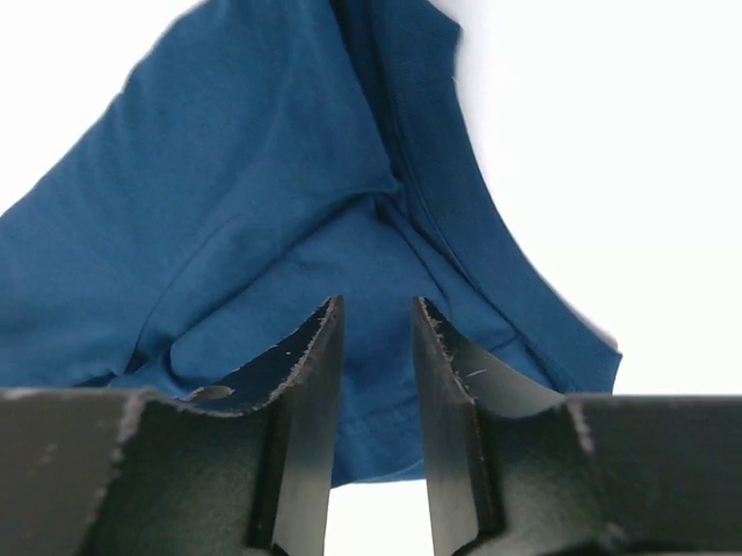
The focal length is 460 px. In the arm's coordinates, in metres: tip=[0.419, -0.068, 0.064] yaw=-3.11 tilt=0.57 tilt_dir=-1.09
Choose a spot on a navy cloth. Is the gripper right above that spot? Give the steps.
Navy cloth: at (279, 162)
Where the gripper would land: (403, 282)
Error right in the image ≈ -0.045 m
Error up in the image ≈ 0.049 m
Image right, in the arm's axes = (cos(yaw), sin(yaw)) = (cos(-3.11), sin(-3.11)) = (-1.000, -0.032)
Image up, in the arm's axes = (-sin(yaw), cos(yaw)) = (0.032, -1.000)
Move = error right · image right + error up · image up = -0.045 · (-1.000, -0.032) + 0.049 · (0.032, -1.000) = (0.047, -0.048) m
New position = tip + move = (0.419, -0.068) + (0.047, -0.048) = (0.466, -0.116) m
Length of the move = √(0.047² + (-0.048)²) = 0.067 m
Lined up (within 0.02 m)? 0.067 ≥ 0.02, so no
